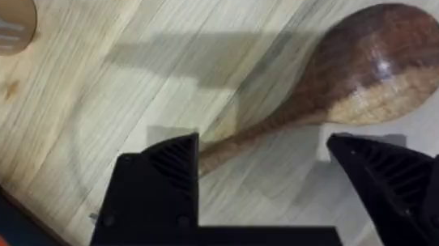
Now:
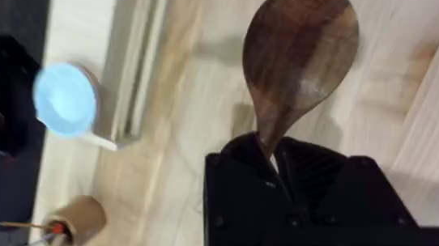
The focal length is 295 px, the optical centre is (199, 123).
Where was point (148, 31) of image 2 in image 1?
out of view
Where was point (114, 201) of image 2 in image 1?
[63, 3]
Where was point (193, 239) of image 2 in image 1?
[191, 100]
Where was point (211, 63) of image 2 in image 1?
out of view
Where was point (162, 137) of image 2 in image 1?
out of view
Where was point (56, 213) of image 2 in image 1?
out of view
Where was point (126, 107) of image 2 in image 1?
out of view
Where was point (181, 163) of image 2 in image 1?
out of view
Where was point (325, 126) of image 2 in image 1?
out of view
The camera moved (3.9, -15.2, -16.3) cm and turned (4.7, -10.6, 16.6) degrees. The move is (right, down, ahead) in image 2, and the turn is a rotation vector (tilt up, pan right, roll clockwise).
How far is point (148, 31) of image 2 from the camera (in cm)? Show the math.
Same point in image 1: out of view, so can't triangulate
Depth by eye ≈ 32.7 cm
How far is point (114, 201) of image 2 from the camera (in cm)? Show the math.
Same point in image 1: (63, 3)
Lens distortion: small
With the camera's turn undone = (63, 3) rotated by (-4.7, 10.6, -16.6) degrees = (104, 69)
Parallax in y = 69 − 201 = -132 px
Pixels from centre = 69 − 123 = -54 px
Depth = (focal length × move down − pixels from centre × move ahead) ÷ parallax = (295 × (-15.2) − (-54) × (-16.3)) ÷ (-132) = (-4484 − 880.2) ÷ (-132) = -5364.2 ÷ (-132) = 40.6 cm
